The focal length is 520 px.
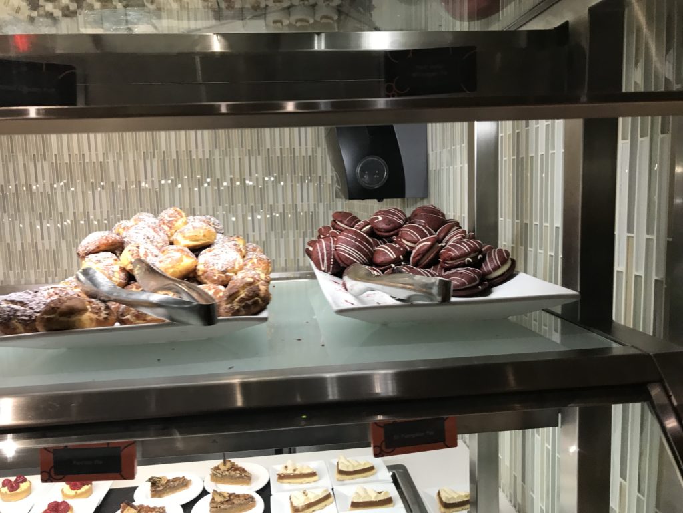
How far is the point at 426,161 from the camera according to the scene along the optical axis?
167cm

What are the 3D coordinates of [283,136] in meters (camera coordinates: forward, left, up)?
(2.27, 0.25, 0.52)

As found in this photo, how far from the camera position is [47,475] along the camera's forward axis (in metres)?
0.53

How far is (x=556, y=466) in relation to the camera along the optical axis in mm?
1031

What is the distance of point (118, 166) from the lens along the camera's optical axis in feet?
7.39

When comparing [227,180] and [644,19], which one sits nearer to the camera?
[644,19]

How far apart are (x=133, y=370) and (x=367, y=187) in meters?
1.24

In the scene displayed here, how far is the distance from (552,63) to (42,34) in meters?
0.68

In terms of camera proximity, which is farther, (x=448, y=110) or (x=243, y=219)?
(x=243, y=219)

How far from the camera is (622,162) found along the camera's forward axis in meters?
0.82

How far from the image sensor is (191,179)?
226 cm

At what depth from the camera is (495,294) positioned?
743mm

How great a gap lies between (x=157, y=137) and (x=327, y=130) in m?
0.81

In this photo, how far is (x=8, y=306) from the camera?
62 centimetres

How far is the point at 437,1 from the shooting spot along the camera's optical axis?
753 millimetres

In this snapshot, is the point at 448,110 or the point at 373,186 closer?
the point at 448,110

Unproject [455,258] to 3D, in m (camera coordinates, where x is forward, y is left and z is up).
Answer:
(0.79, -0.18, 0.00)

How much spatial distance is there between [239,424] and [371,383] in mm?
145

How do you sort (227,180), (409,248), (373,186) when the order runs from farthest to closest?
(227,180) > (373,186) > (409,248)

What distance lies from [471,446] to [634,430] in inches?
11.6

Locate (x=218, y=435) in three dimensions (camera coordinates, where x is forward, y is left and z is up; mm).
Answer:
(540, 128, -186)

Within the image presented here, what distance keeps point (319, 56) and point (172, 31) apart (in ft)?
0.69

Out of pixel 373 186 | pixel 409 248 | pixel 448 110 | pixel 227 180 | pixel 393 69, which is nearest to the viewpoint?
pixel 448 110
